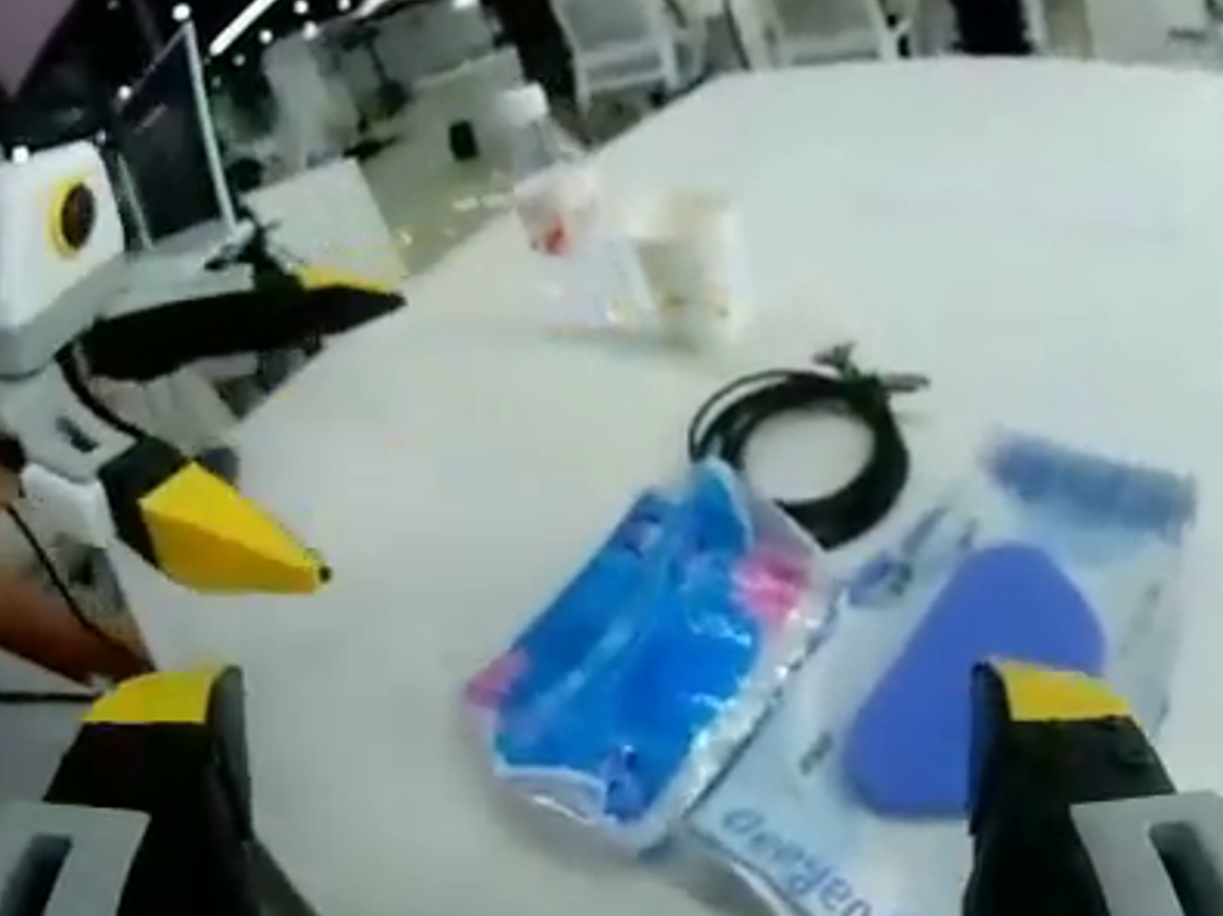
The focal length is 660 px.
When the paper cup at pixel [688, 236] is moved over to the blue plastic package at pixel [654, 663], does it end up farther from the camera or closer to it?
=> Closer.
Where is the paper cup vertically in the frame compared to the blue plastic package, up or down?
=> Up.
